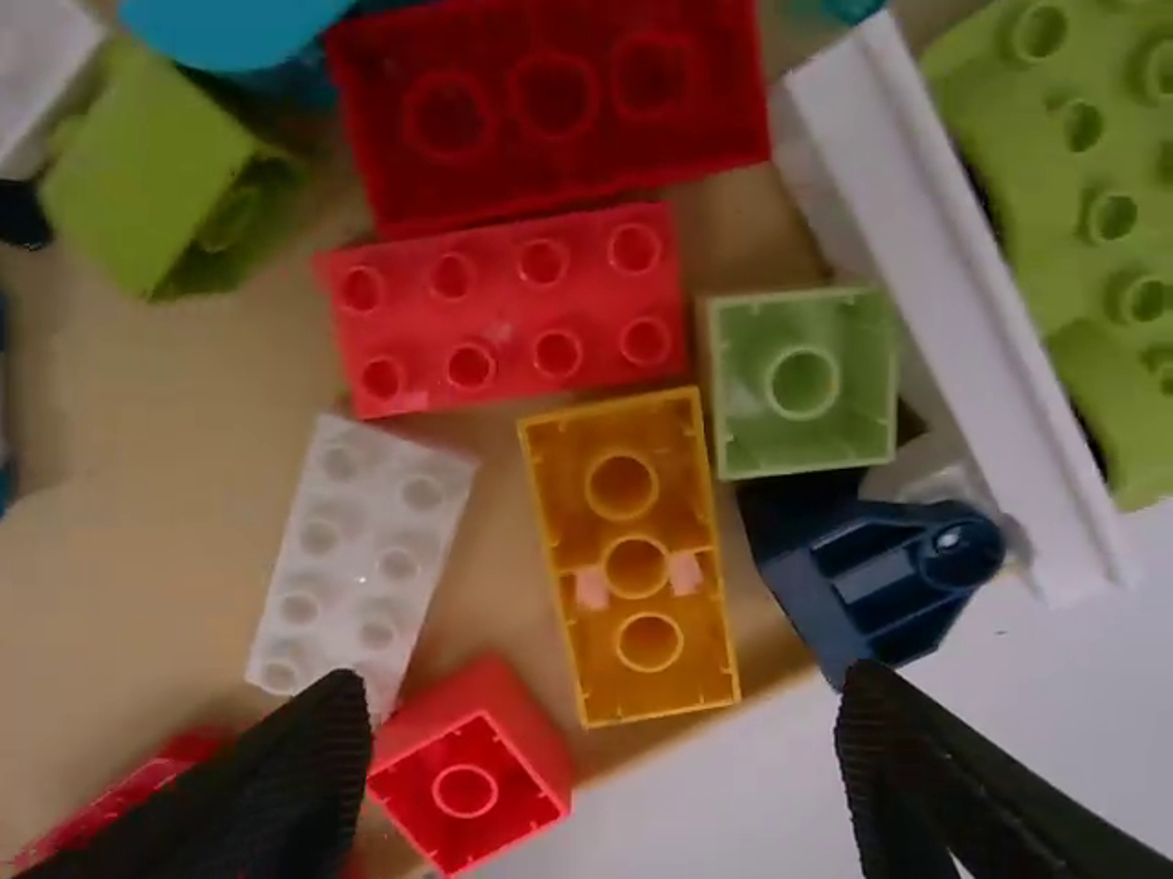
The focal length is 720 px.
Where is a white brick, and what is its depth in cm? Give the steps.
Location: (358, 559)
Edge pixels: (280, 546), (432, 594)
Apparent size = √((432 - 280)² + (594 - 546)²) = 159 px
True size ≈ 3.2 cm
Depth = focal length · true size / apparent size = 720 · 3.2 / 159 = 14.5 cm
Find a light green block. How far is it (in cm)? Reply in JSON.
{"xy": [801, 385], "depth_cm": 12.7}
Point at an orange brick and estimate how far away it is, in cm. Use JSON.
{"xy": [636, 566], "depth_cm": 13.6}
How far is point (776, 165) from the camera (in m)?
0.135
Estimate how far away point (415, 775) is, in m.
0.151
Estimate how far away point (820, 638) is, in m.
0.129
